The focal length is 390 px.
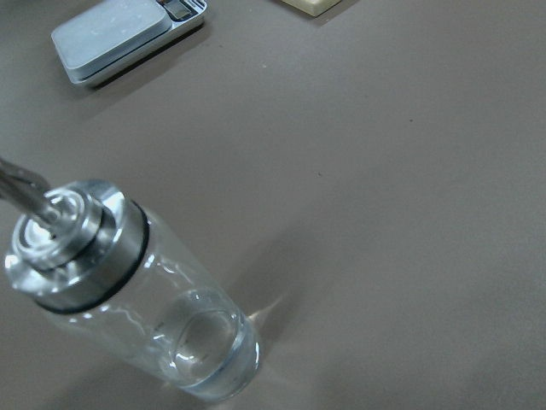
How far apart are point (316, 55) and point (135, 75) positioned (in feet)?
0.78

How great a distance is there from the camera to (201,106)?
43.9 centimetres

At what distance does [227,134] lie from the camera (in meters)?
0.40

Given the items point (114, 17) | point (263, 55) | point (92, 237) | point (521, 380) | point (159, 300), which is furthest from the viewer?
point (114, 17)

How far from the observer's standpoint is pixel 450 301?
0.842 feet

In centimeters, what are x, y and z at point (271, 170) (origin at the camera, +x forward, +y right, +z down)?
(36.0, -0.2, -3.0)

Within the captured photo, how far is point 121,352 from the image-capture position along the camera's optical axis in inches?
7.12

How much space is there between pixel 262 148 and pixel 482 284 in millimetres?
218

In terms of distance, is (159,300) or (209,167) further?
(209,167)

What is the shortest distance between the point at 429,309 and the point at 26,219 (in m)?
0.23

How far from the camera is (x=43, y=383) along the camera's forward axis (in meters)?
0.30

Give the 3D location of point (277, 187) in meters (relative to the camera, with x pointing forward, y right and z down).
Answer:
(0.347, 0.003, -0.014)

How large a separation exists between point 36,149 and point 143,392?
34.2 centimetres

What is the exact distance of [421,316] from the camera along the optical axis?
257 mm

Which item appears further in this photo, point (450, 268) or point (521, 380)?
point (450, 268)

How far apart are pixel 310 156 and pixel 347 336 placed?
162mm

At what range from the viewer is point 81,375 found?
0.29m

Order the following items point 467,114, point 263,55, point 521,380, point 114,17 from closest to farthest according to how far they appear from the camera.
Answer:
point 521,380, point 467,114, point 263,55, point 114,17

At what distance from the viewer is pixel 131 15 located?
520mm

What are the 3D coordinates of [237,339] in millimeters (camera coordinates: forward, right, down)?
(241, -22, 83)

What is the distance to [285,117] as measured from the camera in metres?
0.40

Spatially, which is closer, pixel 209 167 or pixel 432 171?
pixel 432 171

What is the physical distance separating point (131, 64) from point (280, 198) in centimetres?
31.6
